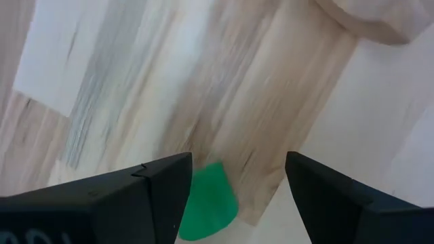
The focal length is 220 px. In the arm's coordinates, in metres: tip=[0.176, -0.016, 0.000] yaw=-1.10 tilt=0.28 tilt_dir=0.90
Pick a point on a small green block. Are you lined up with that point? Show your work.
Small green block: pixel (206, 203)
Spot straight below the gripper: (240, 155)
Error right in the image ≈ -0.018 m
Error up in the image ≈ -0.024 m
Image right, in the arm's axes = (cos(yaw), sin(yaw)) = (cos(-1.10), sin(-1.10)) = (0.454, -0.891)
Image up, in the arm's axes = (-sin(yaw), cos(yaw)) = (0.891, 0.454)
Move = error right × image right + error up × image up = -0.018 × (0.454, -0.891) + (-0.024) × (0.891, 0.454) = (-0.030, 0.005) m
New position = tip + move = (0.176, -0.016) + (-0.030, 0.005) = (0.146, -0.011) m
Distance to move = √((-0.030)² + 0.005²) = 0.030 m
Lined up (within 0.02 m)? 0.030 ≥ 0.02, so no
